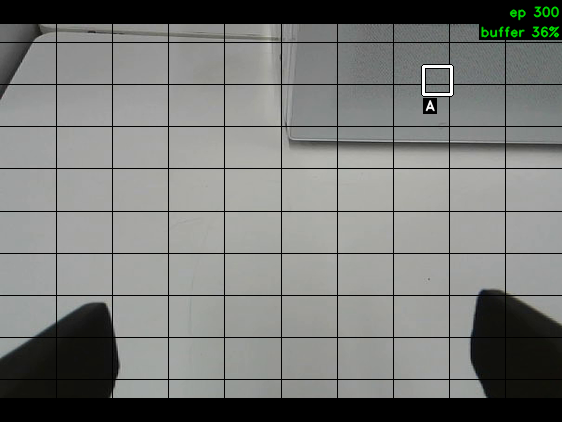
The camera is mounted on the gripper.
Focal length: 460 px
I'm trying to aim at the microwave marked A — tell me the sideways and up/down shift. Right: 15.4 cm, then up: 4.4 cm.
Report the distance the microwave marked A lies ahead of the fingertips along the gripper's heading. 40.5 cm.
